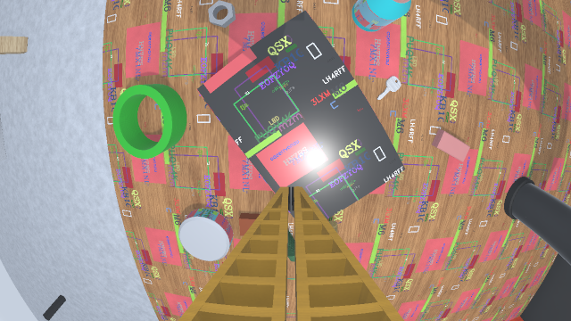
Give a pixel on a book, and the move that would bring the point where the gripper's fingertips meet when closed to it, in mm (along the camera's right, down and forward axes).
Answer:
(302,118), offset (18, -69, 175)

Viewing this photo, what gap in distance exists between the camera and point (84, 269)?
1.59m

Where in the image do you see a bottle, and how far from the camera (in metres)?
[378,12], 0.219 metres

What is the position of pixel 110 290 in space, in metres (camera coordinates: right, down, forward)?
(-1.547, 1.145, 1.633)

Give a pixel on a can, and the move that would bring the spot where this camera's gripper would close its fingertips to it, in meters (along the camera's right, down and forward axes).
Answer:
[206, 234], offset (-0.122, 0.095, 0.221)

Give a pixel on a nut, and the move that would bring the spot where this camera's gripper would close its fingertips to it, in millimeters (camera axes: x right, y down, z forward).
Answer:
(217, 9), offset (-94, -218, 151)

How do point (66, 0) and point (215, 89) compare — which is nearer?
point (215, 89)

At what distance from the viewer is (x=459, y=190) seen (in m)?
0.36

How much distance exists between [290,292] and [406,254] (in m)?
0.23

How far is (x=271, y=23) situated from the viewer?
29.8 centimetres

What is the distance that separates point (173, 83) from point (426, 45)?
369 millimetres

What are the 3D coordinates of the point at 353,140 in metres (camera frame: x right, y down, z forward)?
(0.088, -0.026, 0.314)

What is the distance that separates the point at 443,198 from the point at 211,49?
1.413 feet

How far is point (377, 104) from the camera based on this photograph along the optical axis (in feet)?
1.07

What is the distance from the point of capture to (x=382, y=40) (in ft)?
0.98

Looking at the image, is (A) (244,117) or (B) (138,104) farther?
(B) (138,104)

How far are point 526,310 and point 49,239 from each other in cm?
324.7

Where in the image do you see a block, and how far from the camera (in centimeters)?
[451,145], 31.8 centimeters

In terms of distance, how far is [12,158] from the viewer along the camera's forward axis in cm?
130.6

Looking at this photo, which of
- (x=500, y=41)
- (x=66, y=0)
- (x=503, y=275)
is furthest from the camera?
(x=66, y=0)

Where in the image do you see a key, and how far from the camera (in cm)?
(390,86), 31.4 cm

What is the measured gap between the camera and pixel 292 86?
29.7cm

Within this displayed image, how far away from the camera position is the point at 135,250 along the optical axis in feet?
1.37
